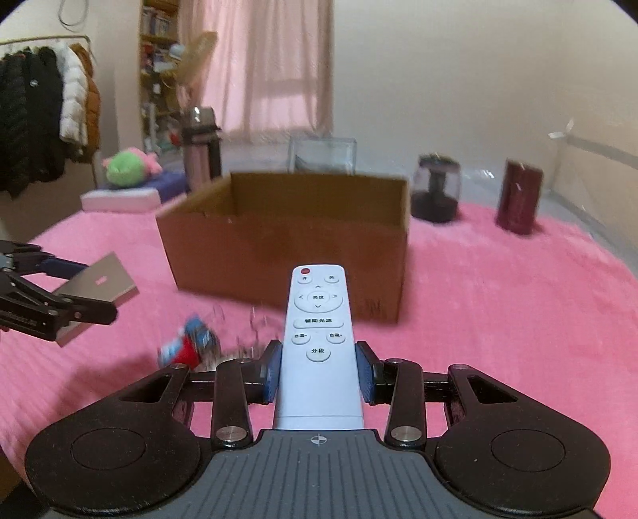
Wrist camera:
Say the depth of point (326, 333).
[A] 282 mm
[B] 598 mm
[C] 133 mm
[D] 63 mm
C

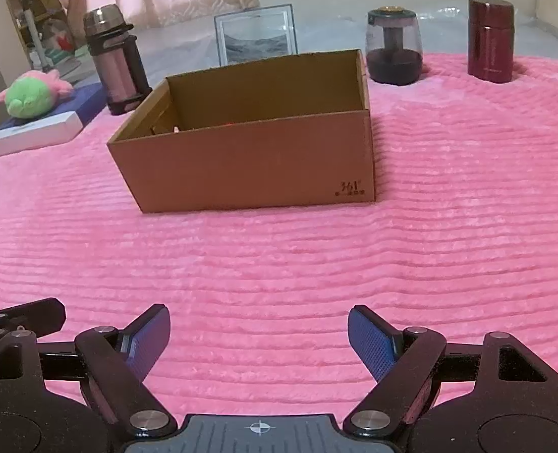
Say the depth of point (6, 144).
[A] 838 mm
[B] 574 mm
A

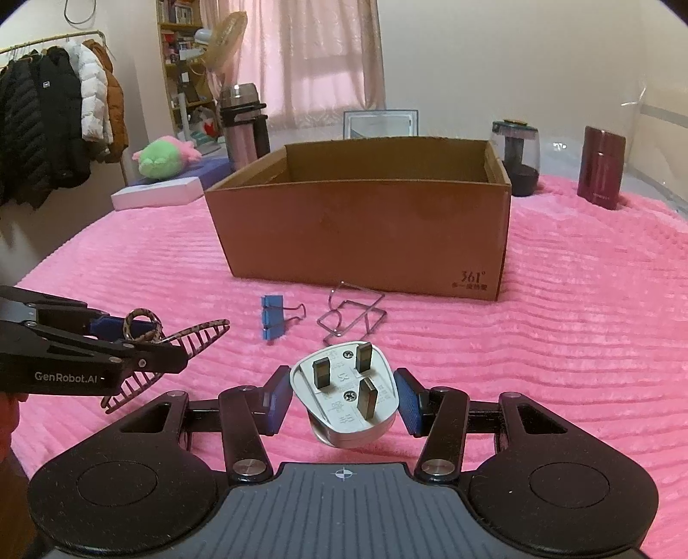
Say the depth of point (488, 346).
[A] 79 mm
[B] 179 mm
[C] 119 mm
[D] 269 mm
D

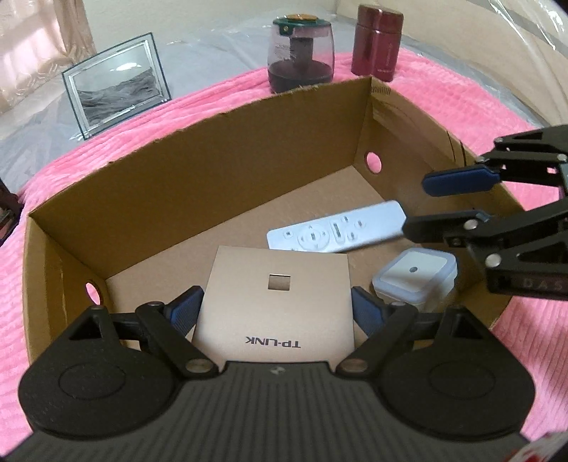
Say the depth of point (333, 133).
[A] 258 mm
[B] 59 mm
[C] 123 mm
A

